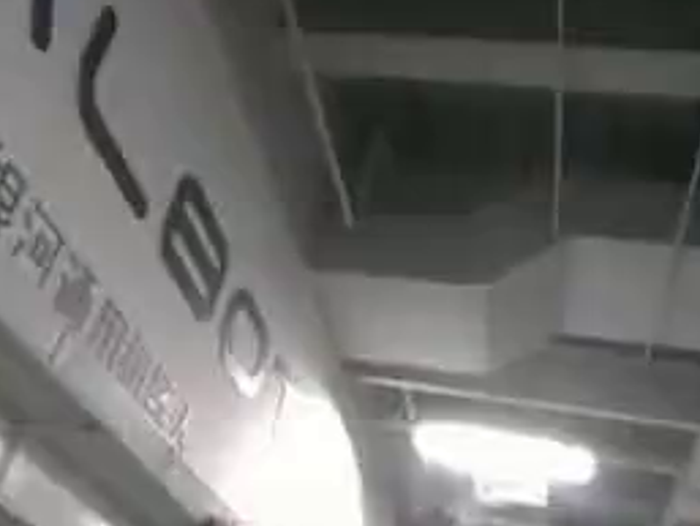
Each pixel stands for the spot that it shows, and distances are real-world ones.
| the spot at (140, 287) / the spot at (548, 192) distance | 2.86 m. |
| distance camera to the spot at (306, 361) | 5.59 m. |
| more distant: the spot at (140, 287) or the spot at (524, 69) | The spot at (524, 69). |
